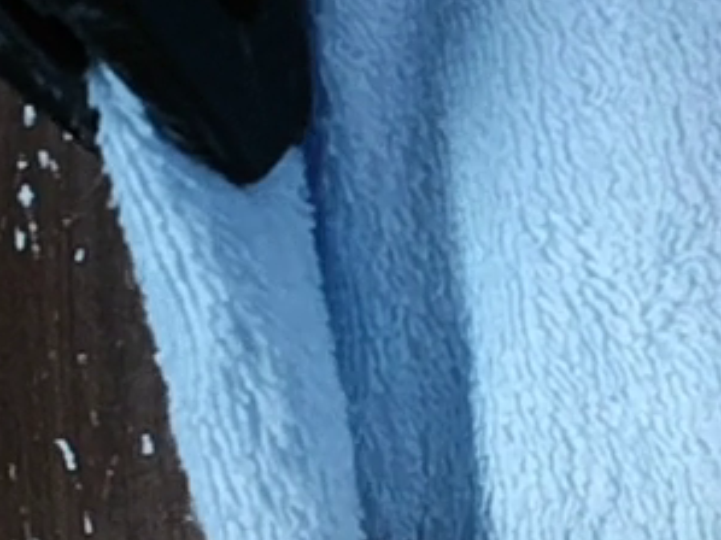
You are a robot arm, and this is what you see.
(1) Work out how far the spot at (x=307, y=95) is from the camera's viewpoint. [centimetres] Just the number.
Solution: 8.6
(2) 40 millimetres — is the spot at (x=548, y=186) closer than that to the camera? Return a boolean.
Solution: False
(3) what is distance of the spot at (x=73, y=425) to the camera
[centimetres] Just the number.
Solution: 13.4
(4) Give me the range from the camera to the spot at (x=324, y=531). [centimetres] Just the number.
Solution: 7.6
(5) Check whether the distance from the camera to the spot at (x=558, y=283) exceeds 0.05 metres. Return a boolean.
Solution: True
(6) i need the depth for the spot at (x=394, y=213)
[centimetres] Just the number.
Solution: 9.5
